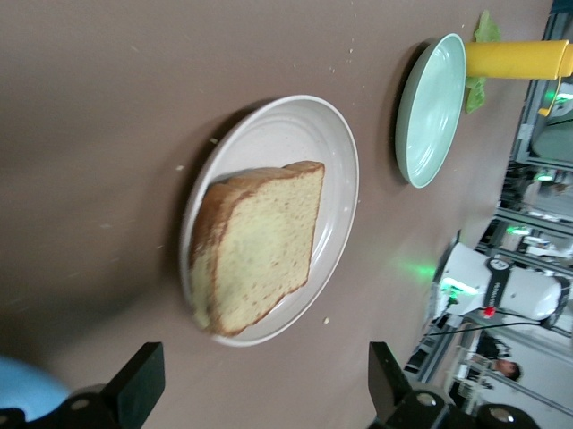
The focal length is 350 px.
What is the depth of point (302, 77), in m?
0.277
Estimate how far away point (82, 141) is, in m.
0.167
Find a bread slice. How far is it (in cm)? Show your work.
Pixel: (255, 222)
Edge pixels: (237, 334), (263, 168)
Apparent size = sqrt((263 - 237)**2 + (334 - 168)**2) = 168 px
Actual size ~ 11.9 cm
Depth = focal length * actual size / apparent size = 350 * 11.9 / 168 = 24.8 cm
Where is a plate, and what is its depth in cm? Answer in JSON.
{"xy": [432, 97], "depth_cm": 49.4}
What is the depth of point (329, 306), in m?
0.440
